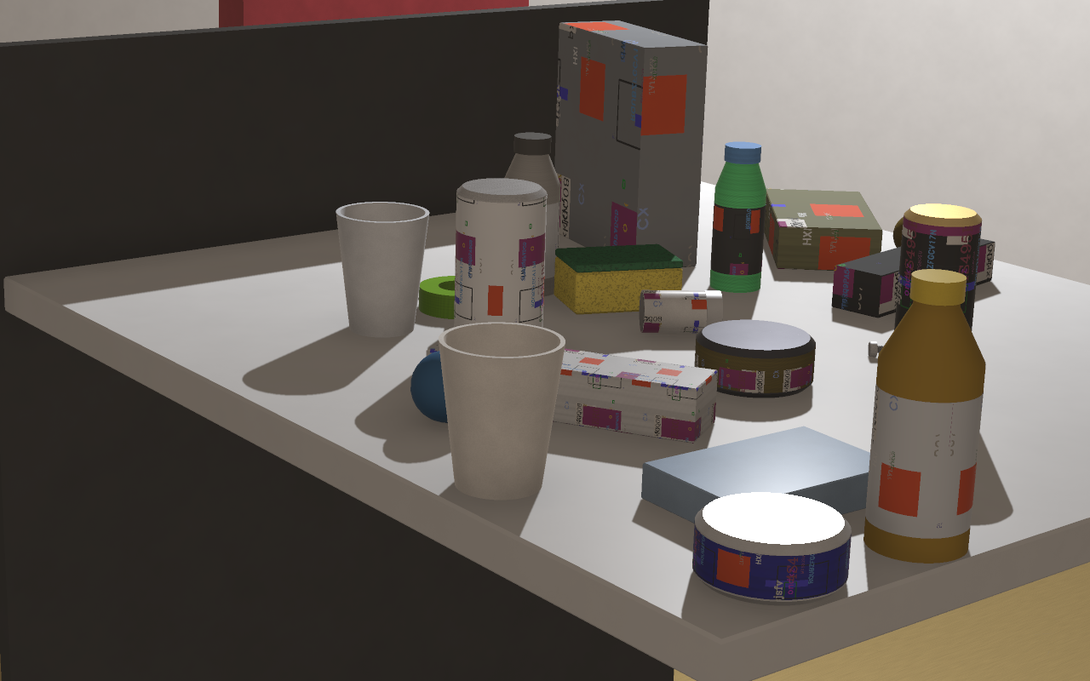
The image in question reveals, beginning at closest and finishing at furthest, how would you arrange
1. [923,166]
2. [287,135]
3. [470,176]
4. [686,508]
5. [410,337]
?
[686,508] < [410,337] < [287,135] < [470,176] < [923,166]

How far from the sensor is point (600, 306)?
162.4 centimetres

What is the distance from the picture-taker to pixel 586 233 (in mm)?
1833

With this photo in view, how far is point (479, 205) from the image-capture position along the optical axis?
4.827ft

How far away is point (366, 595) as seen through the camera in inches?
78.79

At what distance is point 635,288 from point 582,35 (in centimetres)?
28.8

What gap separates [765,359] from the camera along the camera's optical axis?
55.83 inches

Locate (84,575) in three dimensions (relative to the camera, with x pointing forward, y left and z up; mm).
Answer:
(1796, 404, -206)

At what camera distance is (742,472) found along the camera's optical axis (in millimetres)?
1214

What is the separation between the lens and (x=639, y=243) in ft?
5.75

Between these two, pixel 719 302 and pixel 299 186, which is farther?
pixel 299 186

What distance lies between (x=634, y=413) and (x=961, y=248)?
0.25 m

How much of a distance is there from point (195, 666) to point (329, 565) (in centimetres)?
16.1

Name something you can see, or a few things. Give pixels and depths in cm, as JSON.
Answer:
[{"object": "can", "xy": [771, 548], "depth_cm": 107.5}]

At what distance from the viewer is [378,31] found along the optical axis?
6.075ft

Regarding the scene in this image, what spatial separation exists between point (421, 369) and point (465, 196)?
187 millimetres

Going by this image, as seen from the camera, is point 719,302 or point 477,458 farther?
point 719,302

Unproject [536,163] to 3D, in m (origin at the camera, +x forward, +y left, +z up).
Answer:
(1.646, 0.007, 0.142)
